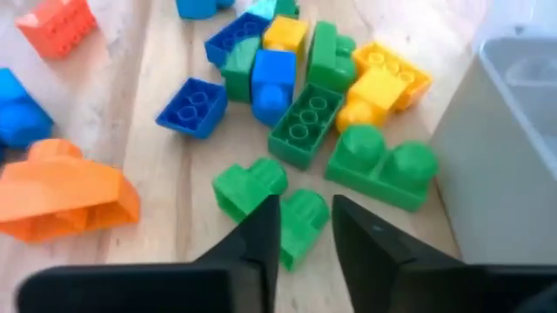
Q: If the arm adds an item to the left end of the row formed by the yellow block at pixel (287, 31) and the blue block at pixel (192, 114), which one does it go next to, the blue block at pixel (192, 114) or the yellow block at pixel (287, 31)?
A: the blue block
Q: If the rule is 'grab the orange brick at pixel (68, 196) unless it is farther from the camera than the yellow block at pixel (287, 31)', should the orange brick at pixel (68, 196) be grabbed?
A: yes
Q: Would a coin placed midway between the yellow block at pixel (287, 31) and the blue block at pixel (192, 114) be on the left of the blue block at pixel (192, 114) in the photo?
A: no
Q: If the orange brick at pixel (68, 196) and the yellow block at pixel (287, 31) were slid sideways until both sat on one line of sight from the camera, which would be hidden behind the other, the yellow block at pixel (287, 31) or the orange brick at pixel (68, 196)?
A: the yellow block
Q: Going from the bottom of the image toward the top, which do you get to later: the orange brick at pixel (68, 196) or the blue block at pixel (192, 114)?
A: the blue block
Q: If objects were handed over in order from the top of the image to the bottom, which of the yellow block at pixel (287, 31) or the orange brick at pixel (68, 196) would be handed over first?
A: the yellow block
